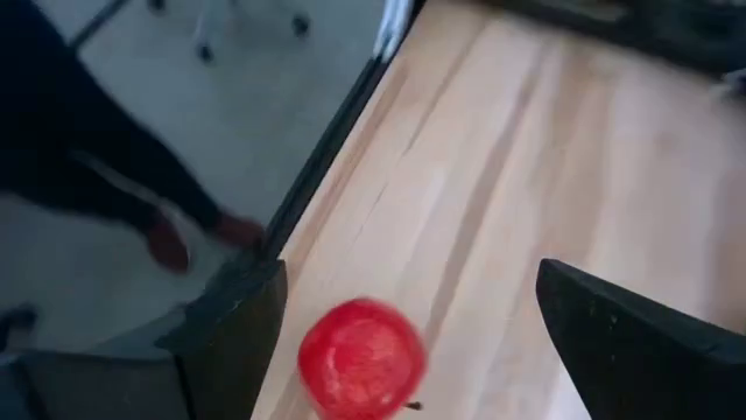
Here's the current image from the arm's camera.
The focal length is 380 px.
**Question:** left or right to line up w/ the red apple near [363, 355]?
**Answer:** From what I can see, left.

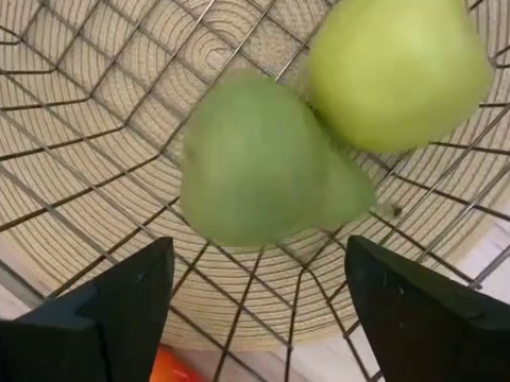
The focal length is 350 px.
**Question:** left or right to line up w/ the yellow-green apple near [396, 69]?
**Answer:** From what I can see, right.

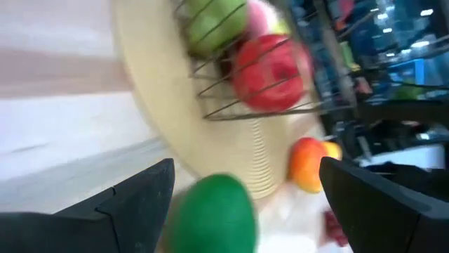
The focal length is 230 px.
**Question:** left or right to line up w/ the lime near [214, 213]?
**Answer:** From what I can see, left.

